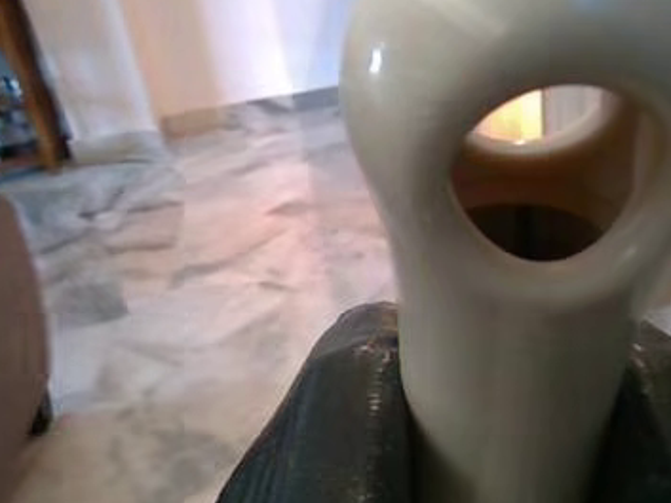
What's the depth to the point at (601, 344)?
about 6.2 centimetres
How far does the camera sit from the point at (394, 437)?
about 6.8 centimetres
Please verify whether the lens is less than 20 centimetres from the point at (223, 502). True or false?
true
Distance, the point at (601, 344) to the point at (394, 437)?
about 2.0 centimetres
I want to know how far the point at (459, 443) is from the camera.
about 6.9 centimetres
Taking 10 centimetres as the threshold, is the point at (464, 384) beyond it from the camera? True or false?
false
